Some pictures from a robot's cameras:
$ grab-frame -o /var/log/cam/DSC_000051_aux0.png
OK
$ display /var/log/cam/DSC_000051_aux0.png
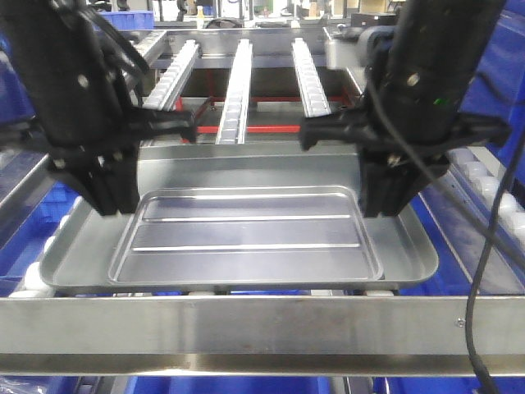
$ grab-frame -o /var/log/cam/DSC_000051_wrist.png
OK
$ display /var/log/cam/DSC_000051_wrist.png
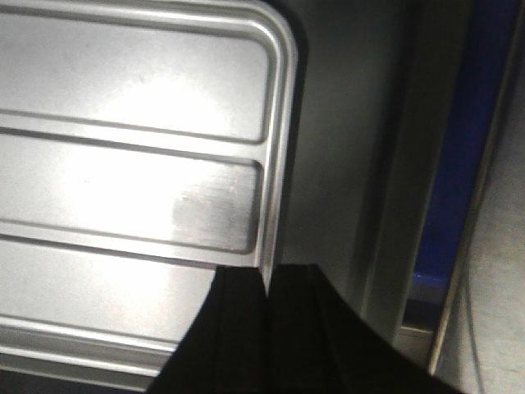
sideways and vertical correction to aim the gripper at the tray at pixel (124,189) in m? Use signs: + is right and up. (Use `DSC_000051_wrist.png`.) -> -0.054, +0.012
